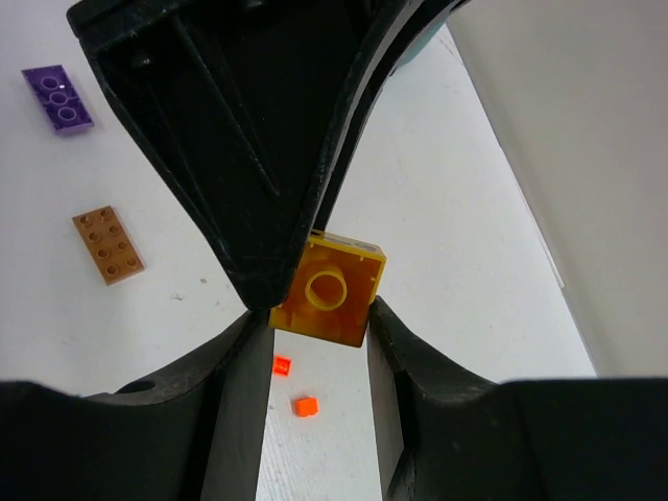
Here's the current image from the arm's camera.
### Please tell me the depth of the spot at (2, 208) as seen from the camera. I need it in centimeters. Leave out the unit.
32.7

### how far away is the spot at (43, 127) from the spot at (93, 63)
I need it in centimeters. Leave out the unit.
34.3

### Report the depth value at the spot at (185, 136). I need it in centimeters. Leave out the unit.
10.7

